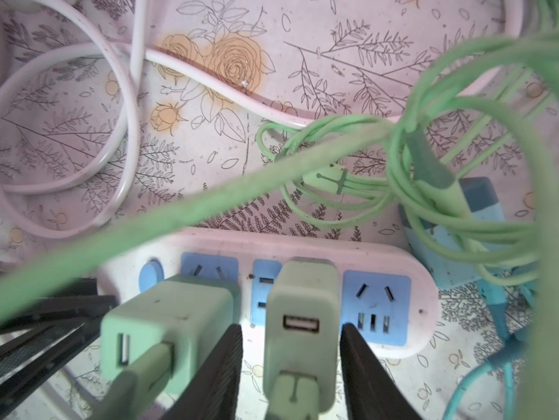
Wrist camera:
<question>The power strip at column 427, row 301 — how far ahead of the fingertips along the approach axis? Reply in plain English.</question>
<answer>About 2.4 centimeters.</answer>
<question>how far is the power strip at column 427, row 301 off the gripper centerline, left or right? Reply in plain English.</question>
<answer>From here, 6.8 centimeters right.</answer>
